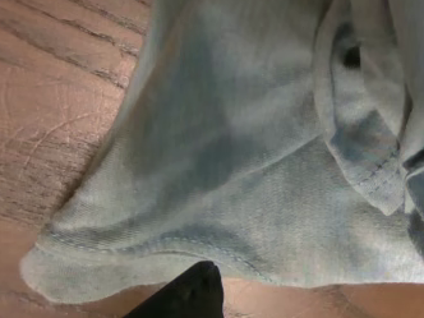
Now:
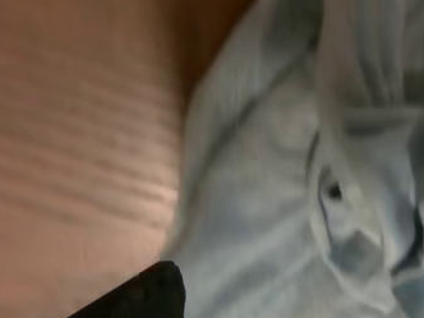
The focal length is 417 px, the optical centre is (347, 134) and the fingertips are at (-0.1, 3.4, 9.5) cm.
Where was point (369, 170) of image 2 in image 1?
[416, 14]
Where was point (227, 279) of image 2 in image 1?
[204, 152]
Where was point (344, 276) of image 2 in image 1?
[346, 165]
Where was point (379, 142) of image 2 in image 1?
out of view
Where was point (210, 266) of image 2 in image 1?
[183, 128]
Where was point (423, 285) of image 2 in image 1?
out of view
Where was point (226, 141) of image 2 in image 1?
out of view
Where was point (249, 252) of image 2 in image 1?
[234, 122]
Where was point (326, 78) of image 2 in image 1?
out of view
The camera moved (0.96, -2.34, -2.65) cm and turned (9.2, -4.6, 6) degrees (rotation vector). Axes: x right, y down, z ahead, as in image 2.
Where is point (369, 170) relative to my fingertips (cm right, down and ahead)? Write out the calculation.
Match in image 1: (416, 14)
Lens distortion: small
Without the rotation = (416, 14) rotated by (-9.2, 4.6, -6) degrees = (439, 74)
Parallax in y = 74 − 170 = -96 px
Pixels from centre = 74 − 134 = -60 px
Depth = (focal length × move down − pixels from centre × move ahead) ÷ parallax = (417 × (-2.34) − (-60) × (-2.65)) ÷ (-96) = (-975.78 − 159) ÷ (-96) = -1134.78 ÷ (-96) = 11.8 cm
Right of the camera = (x − centre x) × depth ÷ focal length = (369 − 347) × 11.8 ÷ 417 = 0.6 cm
Down from the camera = (y − centre y) × depth ÷ focal length = (170 − 134) × 11.8 ÷ 417 = 1.0 cm
From the fingertips = (right, down, depth) − fingertips = (0.6, 1.0, 11.8) − (-0.1, 3.4, 9.5) = (0.7, -2.4, 2.3) cm
Between the fingers? no
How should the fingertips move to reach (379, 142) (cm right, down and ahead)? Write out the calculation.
Match in image 1: out of view, so can't triangulate
Depth ≈ 11.9 cm
Right of the camera = (x − centre x) × depth ÷ focal length = (379 − 347) × 11.9 ÷ 417 = 0.9 cm
Down from the camera = (y − centre y) × depth ÷ focal length = (142 − 134) × 11.9 ÷ 417 = 0.2 cm
From the fingertips = (right, down, depth) − fingertips = (0.9, 0.2, 11.9) − (-0.1, 3.4, 9.5) = (1.0, -3.2, 2.4) cm
Between the fingers? no
